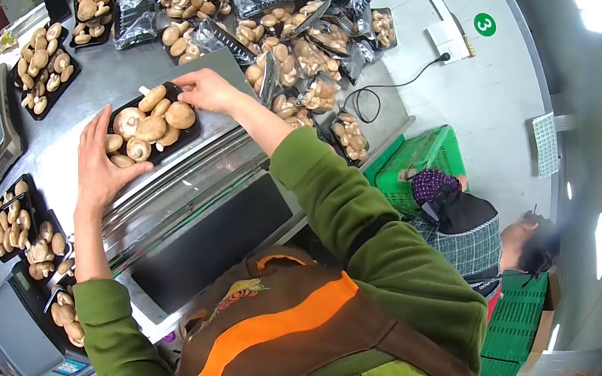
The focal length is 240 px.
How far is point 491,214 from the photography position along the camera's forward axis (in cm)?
48.1

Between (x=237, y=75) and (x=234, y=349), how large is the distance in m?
0.487

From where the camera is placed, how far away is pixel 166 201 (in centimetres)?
38.1

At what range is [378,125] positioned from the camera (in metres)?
0.938

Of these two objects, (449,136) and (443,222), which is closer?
(443,222)

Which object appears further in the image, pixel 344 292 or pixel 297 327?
pixel 344 292

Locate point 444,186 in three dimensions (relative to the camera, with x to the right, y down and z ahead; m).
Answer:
(0.421, 0.001, 0.607)

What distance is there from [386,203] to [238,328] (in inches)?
9.66

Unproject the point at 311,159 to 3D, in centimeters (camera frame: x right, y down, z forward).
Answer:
(1.6, -4.1, 34.1)

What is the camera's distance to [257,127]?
1.185 feet

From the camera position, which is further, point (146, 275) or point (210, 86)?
point (146, 275)

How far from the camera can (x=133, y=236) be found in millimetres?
338

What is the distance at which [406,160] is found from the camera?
0.940 metres

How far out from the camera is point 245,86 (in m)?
0.472

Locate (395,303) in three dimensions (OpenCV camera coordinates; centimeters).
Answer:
(8.5, 10.5, 18.3)

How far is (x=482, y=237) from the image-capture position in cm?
47.5

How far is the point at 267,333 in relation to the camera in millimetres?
181

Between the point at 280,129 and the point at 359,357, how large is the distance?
317mm

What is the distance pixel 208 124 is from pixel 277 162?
0.577 ft

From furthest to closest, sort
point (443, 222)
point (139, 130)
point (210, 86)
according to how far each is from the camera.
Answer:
1. point (443, 222)
2. point (210, 86)
3. point (139, 130)

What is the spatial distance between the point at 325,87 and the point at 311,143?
0.391 m

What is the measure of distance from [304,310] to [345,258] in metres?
0.119

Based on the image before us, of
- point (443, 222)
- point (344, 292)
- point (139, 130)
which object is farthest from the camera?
point (443, 222)
